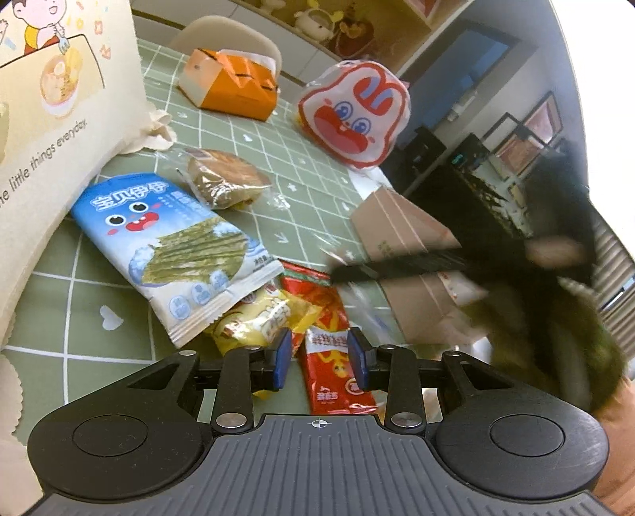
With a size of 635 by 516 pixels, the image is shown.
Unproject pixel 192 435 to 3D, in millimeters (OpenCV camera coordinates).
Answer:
(-27, 37, 52)

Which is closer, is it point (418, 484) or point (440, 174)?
point (418, 484)

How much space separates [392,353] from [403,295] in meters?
0.229

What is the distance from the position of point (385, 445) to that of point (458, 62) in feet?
11.278

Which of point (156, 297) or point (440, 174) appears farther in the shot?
point (440, 174)

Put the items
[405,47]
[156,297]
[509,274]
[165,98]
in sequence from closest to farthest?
1. [156,297]
2. [509,274]
3. [165,98]
4. [405,47]

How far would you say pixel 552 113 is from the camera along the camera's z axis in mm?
2093

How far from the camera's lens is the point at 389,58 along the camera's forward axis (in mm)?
1301

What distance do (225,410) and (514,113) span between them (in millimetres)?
3031

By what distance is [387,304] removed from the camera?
328 millimetres

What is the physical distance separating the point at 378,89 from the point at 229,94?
0.292 meters

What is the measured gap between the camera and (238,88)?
0.371 m

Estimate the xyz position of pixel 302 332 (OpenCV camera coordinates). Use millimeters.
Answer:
(-10, 46, 189)

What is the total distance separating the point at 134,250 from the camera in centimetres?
13.5

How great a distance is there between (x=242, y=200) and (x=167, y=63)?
397 mm

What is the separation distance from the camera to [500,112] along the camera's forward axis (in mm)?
2009

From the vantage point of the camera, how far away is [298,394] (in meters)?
0.180

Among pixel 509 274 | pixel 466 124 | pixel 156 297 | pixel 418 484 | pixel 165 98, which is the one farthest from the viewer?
pixel 466 124

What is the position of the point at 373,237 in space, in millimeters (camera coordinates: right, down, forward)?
(71, -31, 374)

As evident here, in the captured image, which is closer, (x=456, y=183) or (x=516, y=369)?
(x=516, y=369)

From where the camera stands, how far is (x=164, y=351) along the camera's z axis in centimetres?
14.3

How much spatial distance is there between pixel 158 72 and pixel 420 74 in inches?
127.38

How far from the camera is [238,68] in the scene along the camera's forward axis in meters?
0.361
